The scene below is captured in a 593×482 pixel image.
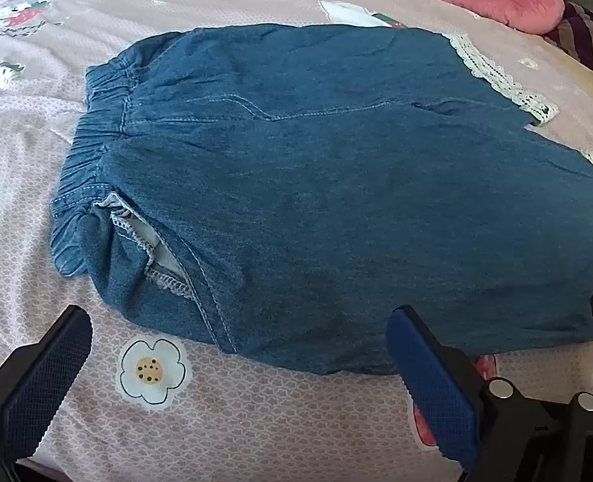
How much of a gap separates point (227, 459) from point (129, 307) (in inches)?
3.21

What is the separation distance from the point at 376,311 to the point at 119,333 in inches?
4.63

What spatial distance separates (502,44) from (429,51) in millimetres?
257

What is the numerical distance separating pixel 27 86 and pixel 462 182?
1.255 ft

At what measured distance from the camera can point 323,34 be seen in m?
0.364

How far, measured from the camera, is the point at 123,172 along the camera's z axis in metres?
0.159

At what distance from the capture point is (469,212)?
0.217 metres

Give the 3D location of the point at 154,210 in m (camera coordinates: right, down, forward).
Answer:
(-0.060, -0.013, 0.147)

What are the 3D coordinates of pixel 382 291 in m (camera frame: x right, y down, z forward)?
(0.041, 0.024, 0.167)

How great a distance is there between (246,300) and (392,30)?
1.370 ft

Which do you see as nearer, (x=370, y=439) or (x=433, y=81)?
(x=370, y=439)

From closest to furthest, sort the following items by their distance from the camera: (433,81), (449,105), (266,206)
(266,206) < (449,105) < (433,81)

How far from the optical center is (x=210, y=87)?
25.3cm

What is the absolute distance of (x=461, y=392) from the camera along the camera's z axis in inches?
2.81

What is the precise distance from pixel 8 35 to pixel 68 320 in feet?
1.693

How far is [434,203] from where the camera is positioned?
0.216 metres

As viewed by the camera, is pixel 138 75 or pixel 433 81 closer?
pixel 138 75

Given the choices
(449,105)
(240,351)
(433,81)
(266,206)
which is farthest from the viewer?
(433,81)

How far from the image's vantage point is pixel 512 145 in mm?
269

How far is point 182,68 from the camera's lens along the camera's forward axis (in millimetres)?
256

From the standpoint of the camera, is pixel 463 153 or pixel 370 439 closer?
pixel 370 439

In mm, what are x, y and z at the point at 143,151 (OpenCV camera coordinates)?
(-83, -49, 181)

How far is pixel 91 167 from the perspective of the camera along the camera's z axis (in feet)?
0.566
